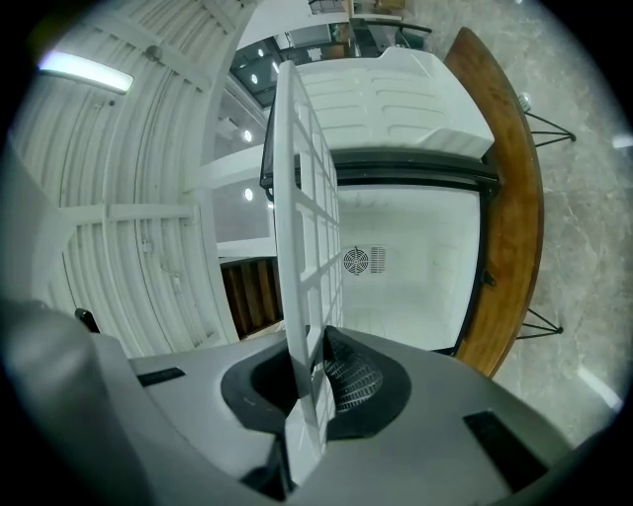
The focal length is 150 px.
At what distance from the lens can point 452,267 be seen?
31.5 centimetres

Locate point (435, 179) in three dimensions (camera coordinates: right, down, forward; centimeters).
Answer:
(20.2, -12.8, 20.4)

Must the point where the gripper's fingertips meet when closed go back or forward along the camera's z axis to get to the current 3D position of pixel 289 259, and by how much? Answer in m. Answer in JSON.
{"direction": "back", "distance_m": 0.044}

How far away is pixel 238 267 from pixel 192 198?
1170 mm

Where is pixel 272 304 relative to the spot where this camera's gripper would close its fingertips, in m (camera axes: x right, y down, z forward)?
(-0.833, 0.881, 2.451)

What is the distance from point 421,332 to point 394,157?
0.421 metres

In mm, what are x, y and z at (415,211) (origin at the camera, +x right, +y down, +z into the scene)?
(301, -129, 410)

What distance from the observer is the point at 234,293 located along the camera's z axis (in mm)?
2033

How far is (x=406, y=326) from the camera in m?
0.370

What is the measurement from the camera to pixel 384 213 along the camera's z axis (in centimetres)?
44.2

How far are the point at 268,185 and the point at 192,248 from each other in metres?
1.879

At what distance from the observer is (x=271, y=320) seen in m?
2.579

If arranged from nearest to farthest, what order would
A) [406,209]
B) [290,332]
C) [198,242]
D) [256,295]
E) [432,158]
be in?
[290,332], [432,158], [406,209], [198,242], [256,295]

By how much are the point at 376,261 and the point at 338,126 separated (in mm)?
392

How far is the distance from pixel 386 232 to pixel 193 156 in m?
2.235

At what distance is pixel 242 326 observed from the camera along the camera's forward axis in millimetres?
2096

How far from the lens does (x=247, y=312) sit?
2239 millimetres

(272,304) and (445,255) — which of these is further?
(272,304)

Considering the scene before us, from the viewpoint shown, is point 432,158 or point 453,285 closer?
point 432,158

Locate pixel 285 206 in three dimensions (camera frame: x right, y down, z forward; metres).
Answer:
(-0.014, -0.020, 0.061)

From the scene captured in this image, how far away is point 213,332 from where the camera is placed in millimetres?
1702

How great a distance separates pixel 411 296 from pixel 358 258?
0.747ft

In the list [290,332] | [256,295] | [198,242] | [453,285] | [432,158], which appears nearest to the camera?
[290,332]

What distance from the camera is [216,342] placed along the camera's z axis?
5.184 ft

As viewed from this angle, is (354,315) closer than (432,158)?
No

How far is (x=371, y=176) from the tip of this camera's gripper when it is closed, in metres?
0.230

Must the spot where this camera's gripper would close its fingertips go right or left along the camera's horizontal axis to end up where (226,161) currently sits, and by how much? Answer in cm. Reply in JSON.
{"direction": "left", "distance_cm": 91.5}
